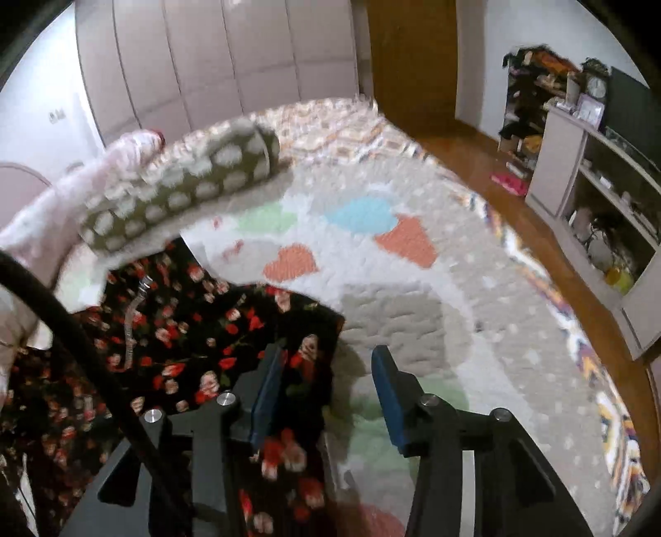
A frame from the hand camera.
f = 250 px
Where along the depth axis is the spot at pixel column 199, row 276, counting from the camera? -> The spot at pixel column 199, row 276 sits about 25.3 cm away.
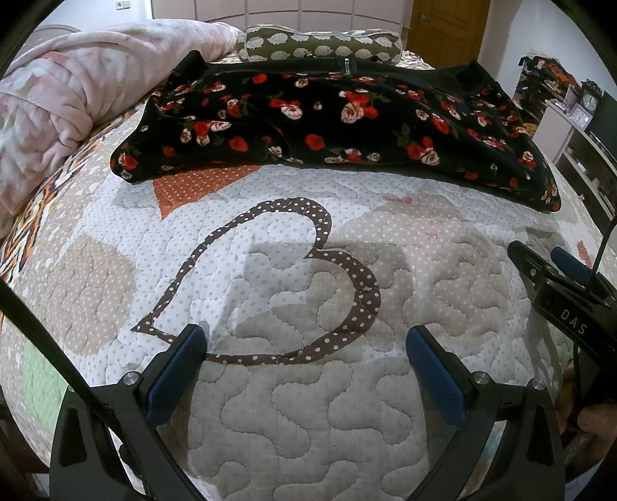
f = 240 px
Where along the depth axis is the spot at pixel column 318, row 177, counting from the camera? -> The spot at pixel column 318, row 177 sits about 16.6 cm away.
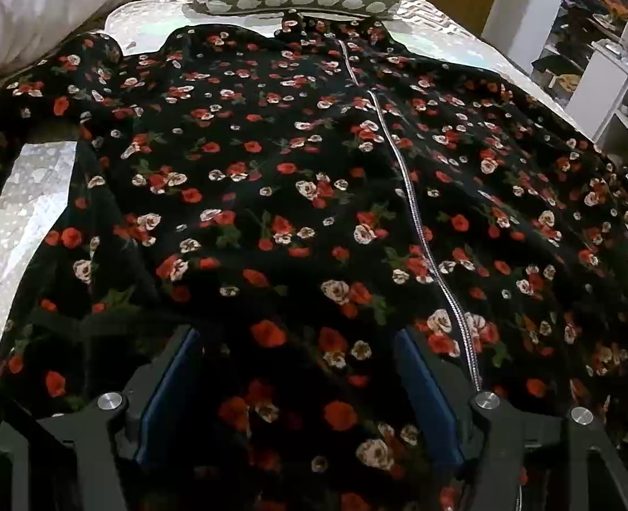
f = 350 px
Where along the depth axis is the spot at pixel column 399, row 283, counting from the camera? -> The spot at pixel column 399, row 283 sits about 19.1 cm away.
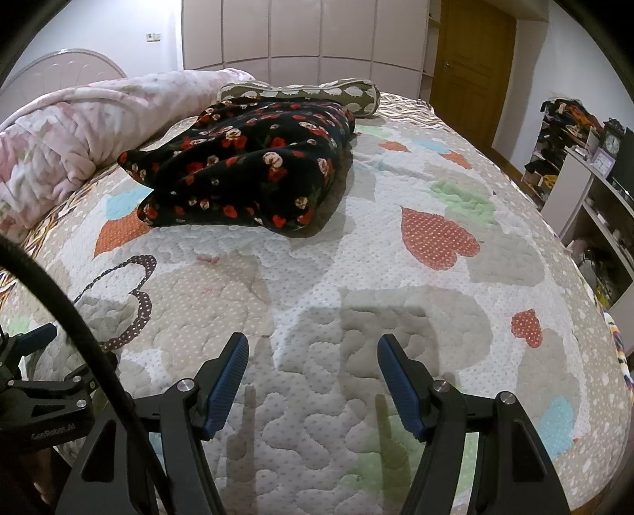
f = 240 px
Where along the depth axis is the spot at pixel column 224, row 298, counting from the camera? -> The spot at pixel column 224, row 298 sits about 16.9 cm away.
